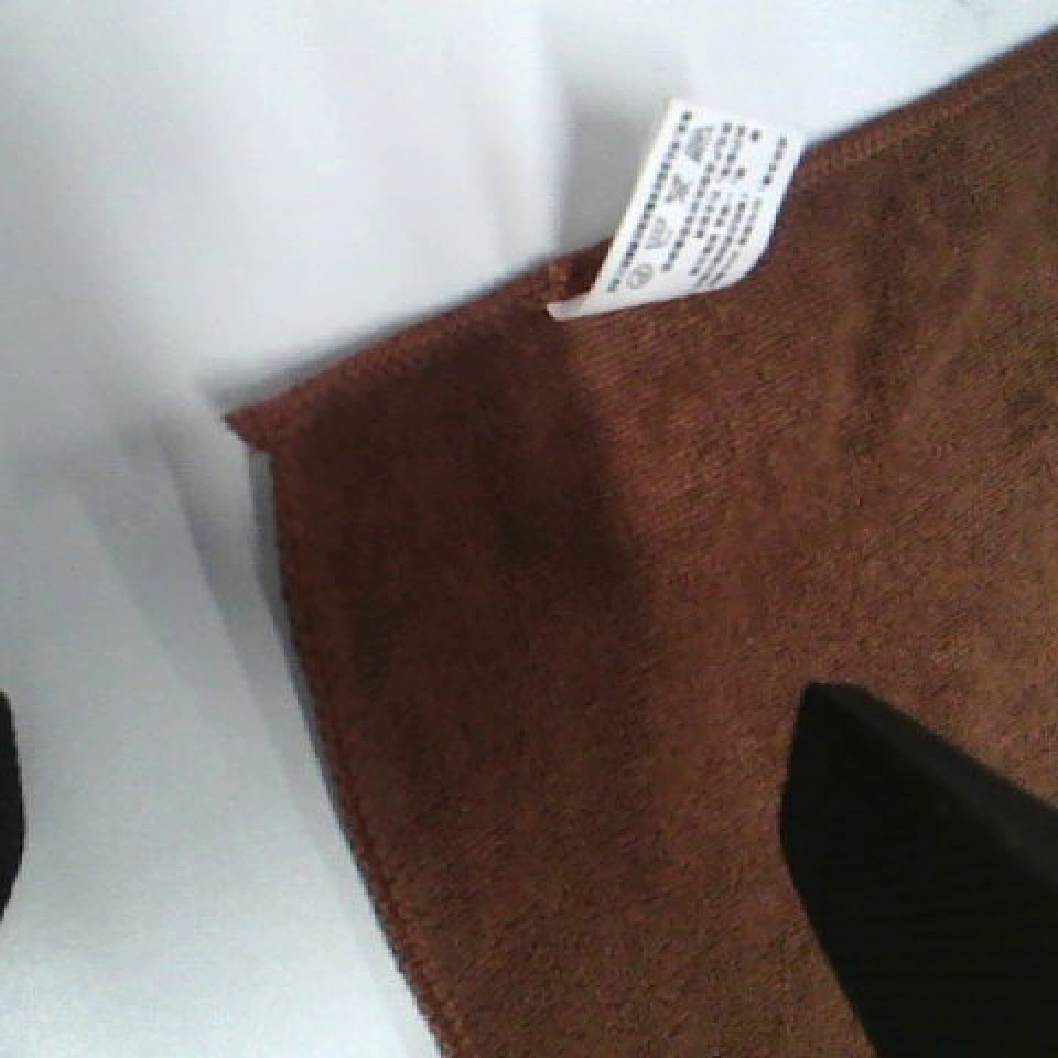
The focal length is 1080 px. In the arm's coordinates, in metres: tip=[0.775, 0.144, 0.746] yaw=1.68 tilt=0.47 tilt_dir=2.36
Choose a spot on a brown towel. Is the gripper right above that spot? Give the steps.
Brown towel: at (578, 549)
Where the gripper would land: (336, 713)
Error right in the picture ≈ 0.036 m
Error up in the picture ≈ 0.020 m
Picture right, in the arm's axes = (cos(yaw), sin(yaw)) = (cos(1.68), sin(1.68)) = (-0.109, 0.994)
Picture up, in the arm's axes = (-sin(yaw), cos(yaw)) = (-0.994, -0.109)
Move = error right × picture right + error up × picture up = 0.036 × (-0.109, 0.994) + 0.020 × (-0.994, -0.109) = (-0.024, 0.034) m
Target = tip + move = (0.775, 0.144) + (-0.024, 0.034) = (0.751, 0.178) m
Distance to move = √((-0.024)² + 0.034²) = 0.042 m
Lined up (within 0.02 m)? 0.042 ≥ 0.02, so no
